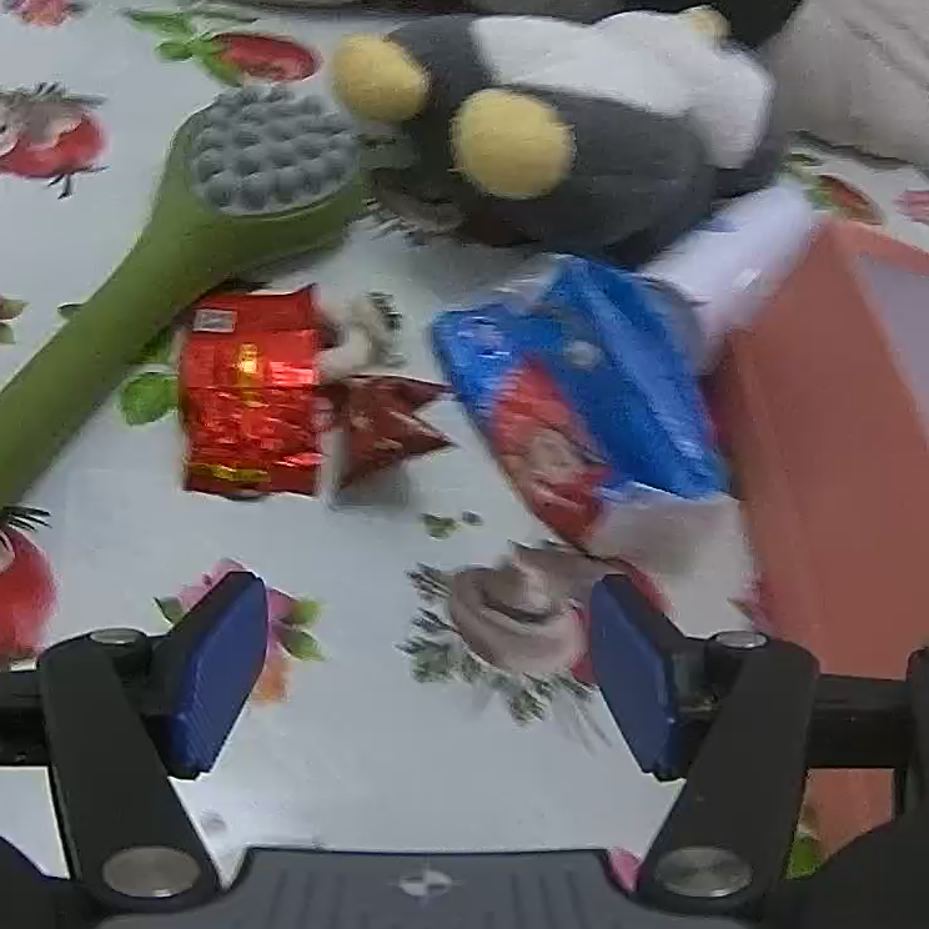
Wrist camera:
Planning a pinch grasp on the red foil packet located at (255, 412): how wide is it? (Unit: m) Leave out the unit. 0.056
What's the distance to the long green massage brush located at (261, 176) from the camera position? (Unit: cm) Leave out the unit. 41.7
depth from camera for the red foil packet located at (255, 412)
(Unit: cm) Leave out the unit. 36.5
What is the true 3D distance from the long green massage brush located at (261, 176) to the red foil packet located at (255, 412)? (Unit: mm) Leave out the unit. 118
